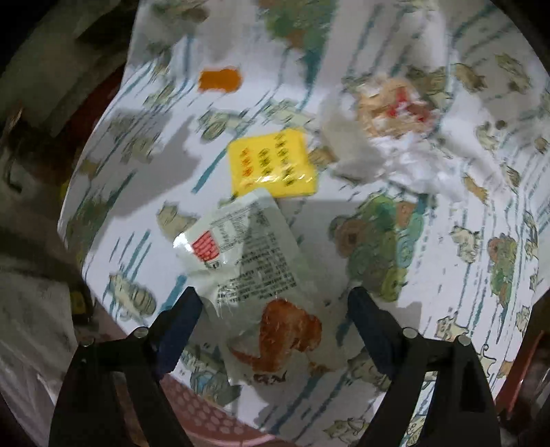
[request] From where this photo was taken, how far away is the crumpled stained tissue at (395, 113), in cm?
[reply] Maybe 10 cm.
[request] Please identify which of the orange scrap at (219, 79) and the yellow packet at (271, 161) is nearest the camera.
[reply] The yellow packet is nearer.
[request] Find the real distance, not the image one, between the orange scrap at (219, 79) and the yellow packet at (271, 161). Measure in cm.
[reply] Roughly 12 cm.
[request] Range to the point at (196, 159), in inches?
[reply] The depth is 6 in.
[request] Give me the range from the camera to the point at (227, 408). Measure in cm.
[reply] It's 10 cm away.
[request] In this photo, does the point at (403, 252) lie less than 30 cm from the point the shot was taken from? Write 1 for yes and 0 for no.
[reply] 1
